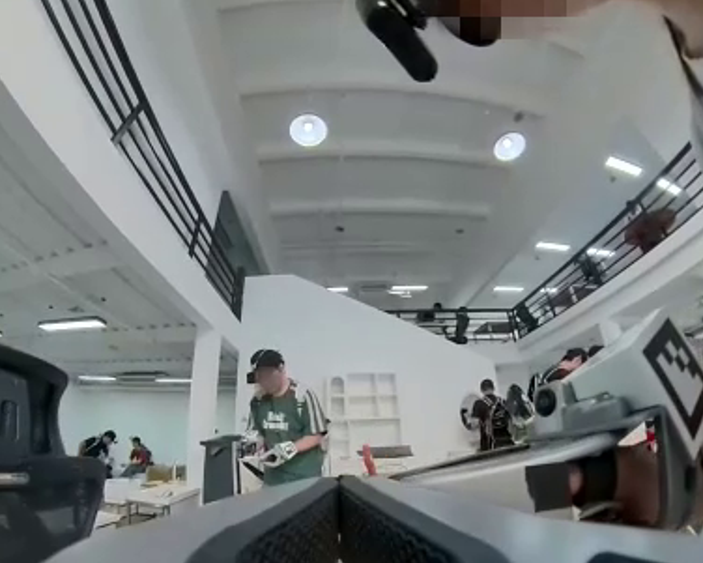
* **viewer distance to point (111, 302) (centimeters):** 271.0
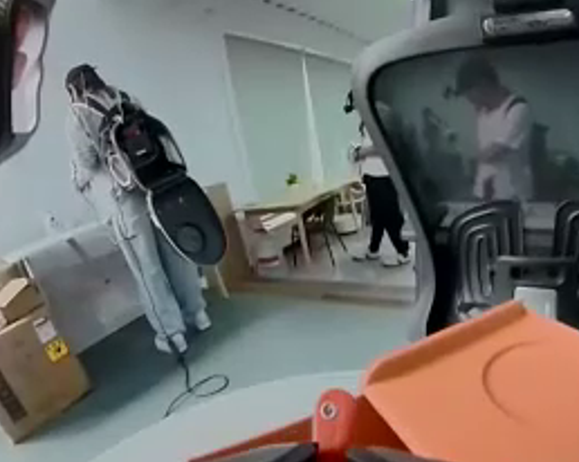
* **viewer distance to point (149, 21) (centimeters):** 253.4
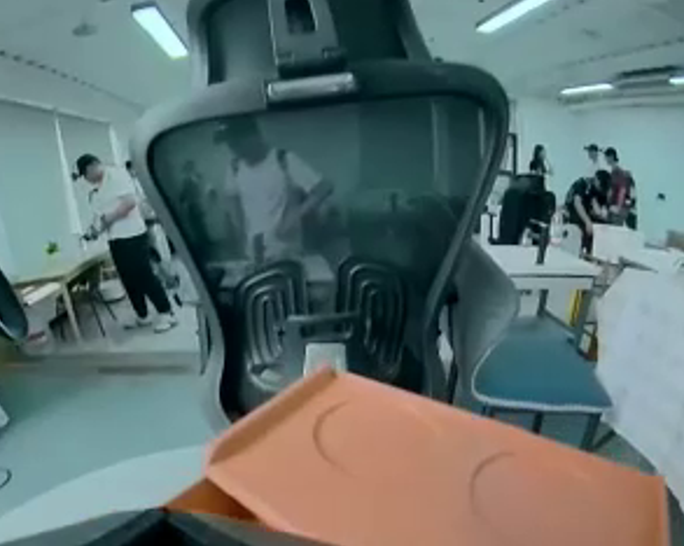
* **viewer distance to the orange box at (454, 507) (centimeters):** 17.8
